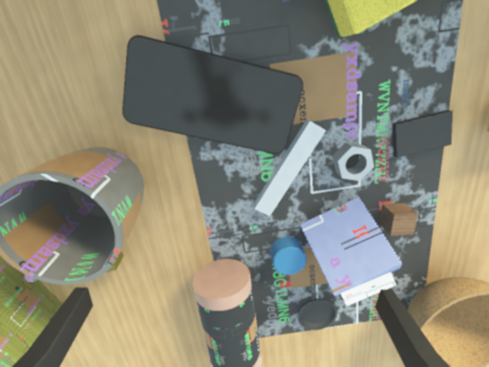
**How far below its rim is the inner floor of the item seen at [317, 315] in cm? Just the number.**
0.6

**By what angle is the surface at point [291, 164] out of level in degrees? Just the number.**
0

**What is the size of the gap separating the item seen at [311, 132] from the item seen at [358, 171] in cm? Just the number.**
2.5

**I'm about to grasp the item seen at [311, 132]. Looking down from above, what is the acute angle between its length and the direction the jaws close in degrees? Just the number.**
62

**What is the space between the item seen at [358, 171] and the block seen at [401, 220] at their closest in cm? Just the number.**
5.1

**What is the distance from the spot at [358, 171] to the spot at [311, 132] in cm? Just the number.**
6.3

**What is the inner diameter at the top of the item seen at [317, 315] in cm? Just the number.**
4.5

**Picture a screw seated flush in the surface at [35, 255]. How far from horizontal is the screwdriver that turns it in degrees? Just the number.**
1

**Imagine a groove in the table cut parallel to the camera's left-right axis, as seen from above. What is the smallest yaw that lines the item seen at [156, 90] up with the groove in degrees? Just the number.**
13

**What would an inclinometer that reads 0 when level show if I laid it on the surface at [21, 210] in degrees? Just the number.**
88

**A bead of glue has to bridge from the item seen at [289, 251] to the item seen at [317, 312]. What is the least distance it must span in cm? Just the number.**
6.0

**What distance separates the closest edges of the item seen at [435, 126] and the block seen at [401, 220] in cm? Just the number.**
5.5

